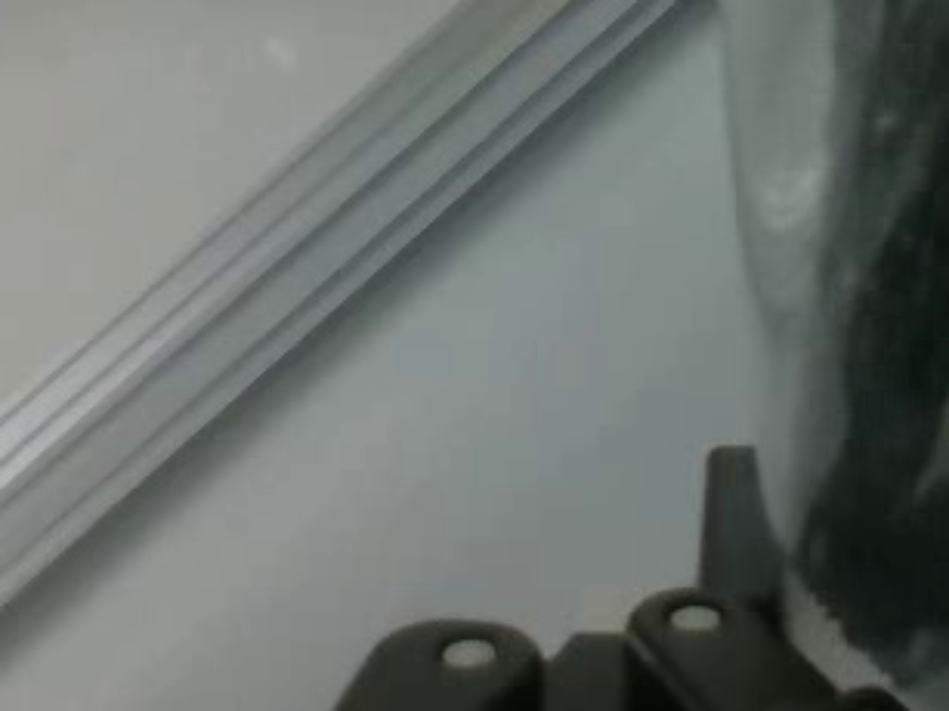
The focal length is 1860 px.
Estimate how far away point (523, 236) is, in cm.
98.8
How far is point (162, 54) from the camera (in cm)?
121.7
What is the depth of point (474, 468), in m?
0.898
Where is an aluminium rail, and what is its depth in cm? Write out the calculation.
Position in the image: (214, 347)
Edge pixels: (137, 301), (227, 403)
Size in the image = sqrt((227 - 137)^2 + (403 - 301)^2) = 136 px
Physical size: about 7.1 cm
Distance from the camera = focal length * physical size / size in the image = 1860 * 7.1 / 136 = 97.1 cm
